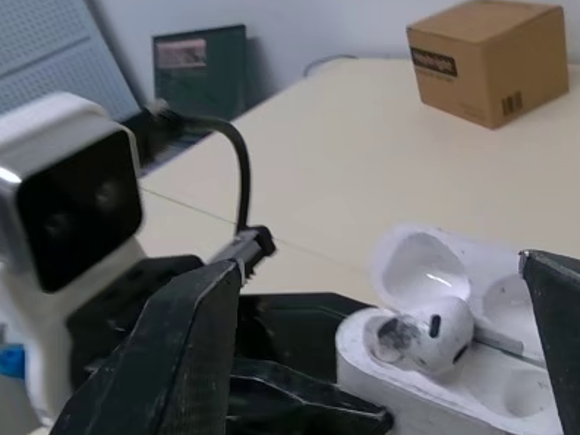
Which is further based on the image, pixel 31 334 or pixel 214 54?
pixel 214 54

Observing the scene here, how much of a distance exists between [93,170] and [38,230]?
0.022m

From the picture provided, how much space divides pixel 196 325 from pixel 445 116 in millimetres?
588

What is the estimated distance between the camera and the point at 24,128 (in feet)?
0.530

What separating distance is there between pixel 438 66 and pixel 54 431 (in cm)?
58.8

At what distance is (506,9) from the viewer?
0.561 meters

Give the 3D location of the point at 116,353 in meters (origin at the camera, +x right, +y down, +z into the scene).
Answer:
(-0.022, 0.018, 0.076)

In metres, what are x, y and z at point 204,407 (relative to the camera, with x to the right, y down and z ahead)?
(-0.011, 0.025, 0.076)

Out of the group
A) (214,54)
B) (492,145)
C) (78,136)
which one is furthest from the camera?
(214,54)

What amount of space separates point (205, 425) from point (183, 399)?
0.011 metres

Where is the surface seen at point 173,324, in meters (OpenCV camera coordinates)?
(-0.015, 0.014, 0.075)

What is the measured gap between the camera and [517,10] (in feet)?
1.793

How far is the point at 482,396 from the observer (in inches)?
4.45

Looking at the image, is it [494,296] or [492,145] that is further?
[492,145]

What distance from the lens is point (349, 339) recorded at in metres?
0.126

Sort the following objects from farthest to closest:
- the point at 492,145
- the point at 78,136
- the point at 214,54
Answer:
the point at 214,54 → the point at 492,145 → the point at 78,136

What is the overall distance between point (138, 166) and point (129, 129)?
0.46 inches

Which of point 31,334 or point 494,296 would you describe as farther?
point 31,334

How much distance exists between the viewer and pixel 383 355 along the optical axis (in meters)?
0.121

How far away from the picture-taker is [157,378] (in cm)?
6.6

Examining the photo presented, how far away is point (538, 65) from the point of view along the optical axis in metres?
0.547

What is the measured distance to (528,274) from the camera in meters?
0.100

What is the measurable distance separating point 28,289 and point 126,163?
0.047 metres
